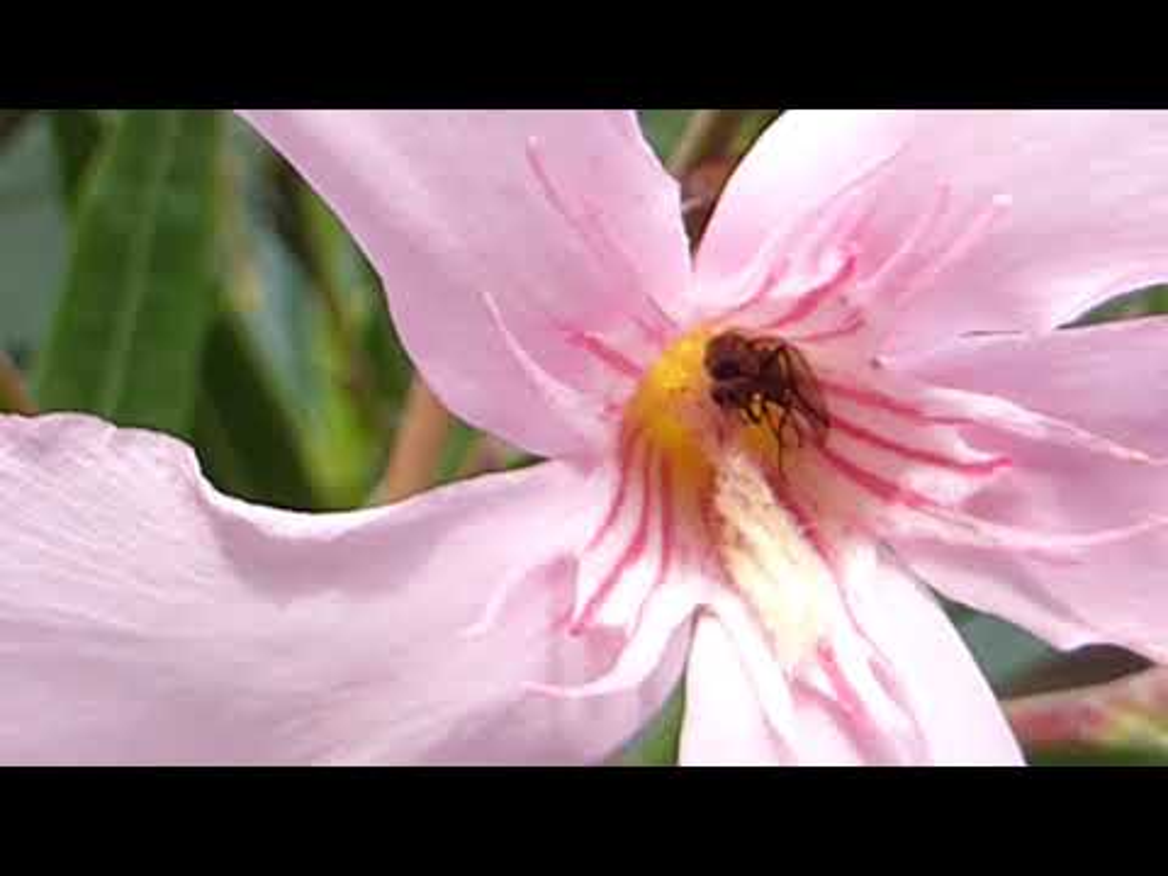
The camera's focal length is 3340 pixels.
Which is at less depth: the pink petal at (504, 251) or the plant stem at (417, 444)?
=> the pink petal
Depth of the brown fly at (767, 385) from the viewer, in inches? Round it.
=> 6 in
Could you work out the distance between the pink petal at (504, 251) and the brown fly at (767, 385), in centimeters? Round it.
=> 2 cm
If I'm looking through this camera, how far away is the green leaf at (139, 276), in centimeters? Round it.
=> 19 cm
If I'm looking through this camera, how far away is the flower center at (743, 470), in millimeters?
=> 158 mm
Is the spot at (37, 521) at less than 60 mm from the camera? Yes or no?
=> no
